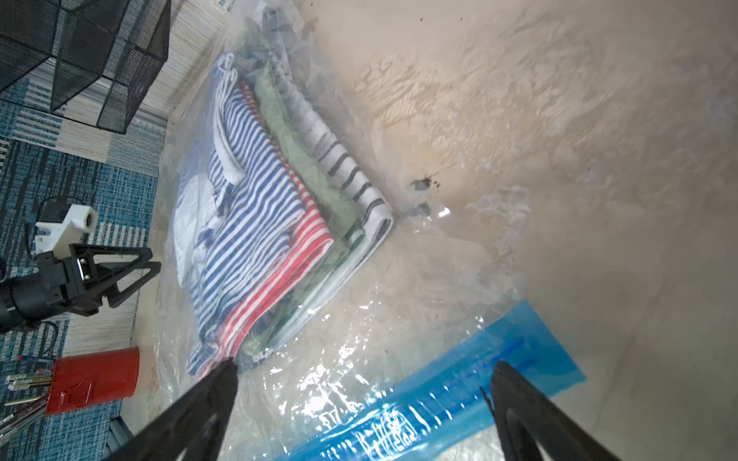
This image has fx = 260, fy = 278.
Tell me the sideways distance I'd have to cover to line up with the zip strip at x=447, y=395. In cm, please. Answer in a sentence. It's 4.1 cm right.
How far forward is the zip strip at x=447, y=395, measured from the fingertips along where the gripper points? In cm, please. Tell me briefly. 1.9 cm more.
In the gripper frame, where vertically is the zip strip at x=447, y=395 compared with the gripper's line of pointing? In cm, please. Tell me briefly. 4.0 cm down relative to the gripper axis.
